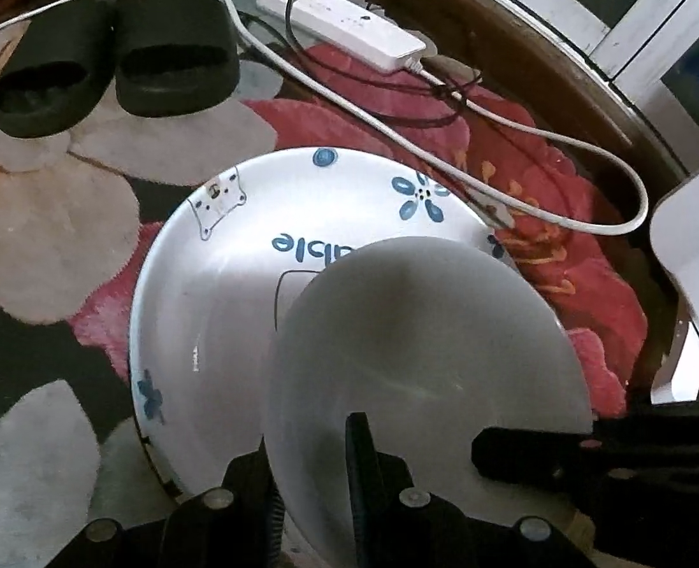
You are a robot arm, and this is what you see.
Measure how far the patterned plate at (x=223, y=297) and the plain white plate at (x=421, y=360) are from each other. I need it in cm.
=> 8.6 centimetres
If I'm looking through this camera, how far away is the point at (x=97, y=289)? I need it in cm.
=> 17.6 centimetres
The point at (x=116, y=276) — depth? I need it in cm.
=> 18.3 centimetres
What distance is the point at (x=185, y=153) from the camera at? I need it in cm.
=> 23.3 centimetres
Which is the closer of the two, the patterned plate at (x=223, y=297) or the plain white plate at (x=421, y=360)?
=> the plain white plate
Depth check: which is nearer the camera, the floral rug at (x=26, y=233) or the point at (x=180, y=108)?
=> the floral rug at (x=26, y=233)
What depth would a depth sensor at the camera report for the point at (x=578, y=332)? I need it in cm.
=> 27.6 centimetres
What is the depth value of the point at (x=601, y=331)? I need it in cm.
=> 28.6 centimetres
